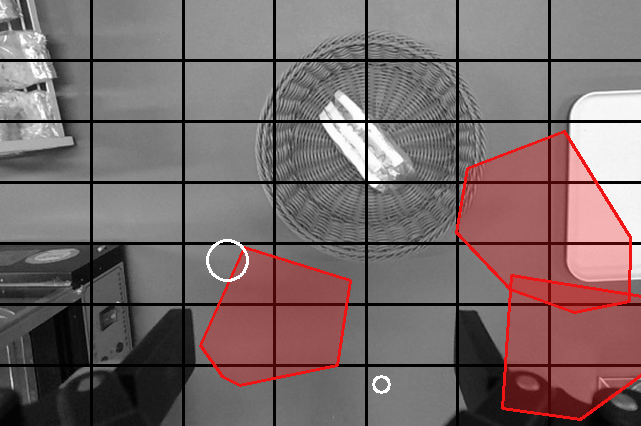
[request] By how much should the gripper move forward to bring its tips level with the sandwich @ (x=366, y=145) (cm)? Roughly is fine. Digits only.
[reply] 36
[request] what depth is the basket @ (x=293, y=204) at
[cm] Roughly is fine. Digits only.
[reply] 60
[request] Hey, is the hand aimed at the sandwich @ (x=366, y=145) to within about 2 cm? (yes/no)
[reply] no
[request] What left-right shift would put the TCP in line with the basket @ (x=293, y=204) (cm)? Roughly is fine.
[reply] left 8
